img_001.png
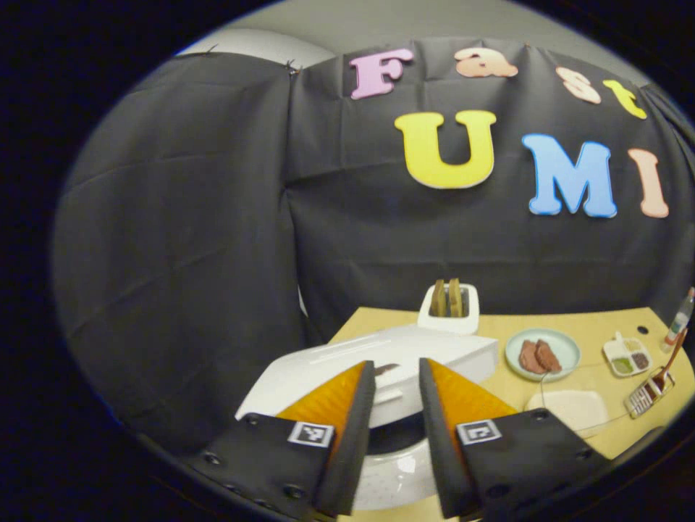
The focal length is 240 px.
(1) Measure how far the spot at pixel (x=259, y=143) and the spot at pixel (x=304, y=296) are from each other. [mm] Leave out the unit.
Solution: 801
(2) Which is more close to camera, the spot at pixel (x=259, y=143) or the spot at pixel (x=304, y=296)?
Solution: spot at pixel (x=259, y=143)
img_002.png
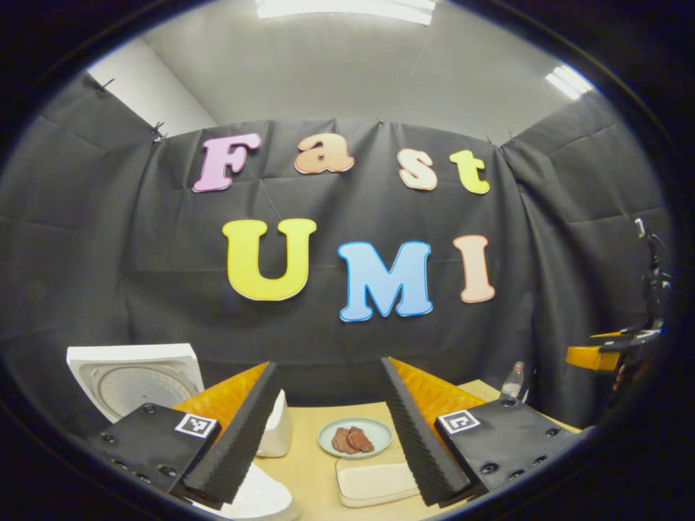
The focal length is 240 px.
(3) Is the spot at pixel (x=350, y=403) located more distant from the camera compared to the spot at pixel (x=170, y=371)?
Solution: yes
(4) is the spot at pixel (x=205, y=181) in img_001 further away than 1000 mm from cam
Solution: no
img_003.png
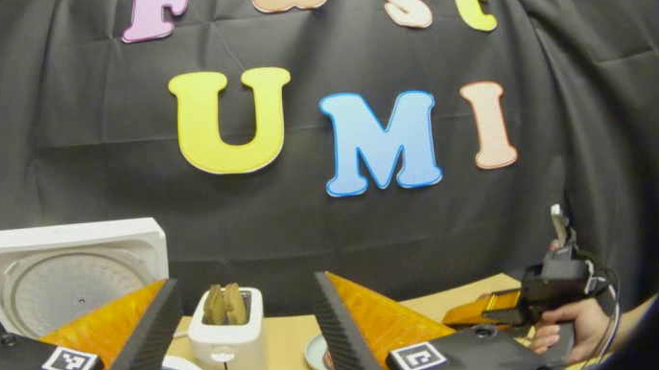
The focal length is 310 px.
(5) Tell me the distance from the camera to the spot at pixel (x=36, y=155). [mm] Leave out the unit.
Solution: 640
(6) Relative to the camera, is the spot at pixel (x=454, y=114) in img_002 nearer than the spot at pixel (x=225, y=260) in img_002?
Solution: no
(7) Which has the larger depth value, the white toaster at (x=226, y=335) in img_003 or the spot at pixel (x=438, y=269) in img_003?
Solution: spot at pixel (x=438, y=269) in img_003
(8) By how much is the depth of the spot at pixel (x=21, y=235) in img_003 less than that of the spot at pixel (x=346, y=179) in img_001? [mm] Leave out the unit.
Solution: 623
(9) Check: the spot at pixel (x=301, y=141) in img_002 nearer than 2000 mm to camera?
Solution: yes
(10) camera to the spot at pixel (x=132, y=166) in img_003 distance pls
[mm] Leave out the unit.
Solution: 734
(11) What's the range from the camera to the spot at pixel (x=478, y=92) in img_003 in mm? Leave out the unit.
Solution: 898
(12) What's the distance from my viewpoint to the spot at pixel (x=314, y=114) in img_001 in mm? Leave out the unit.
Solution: 815
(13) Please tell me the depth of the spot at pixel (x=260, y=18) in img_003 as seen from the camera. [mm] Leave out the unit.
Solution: 803
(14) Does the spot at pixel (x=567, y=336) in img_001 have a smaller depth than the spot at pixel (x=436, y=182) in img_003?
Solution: yes
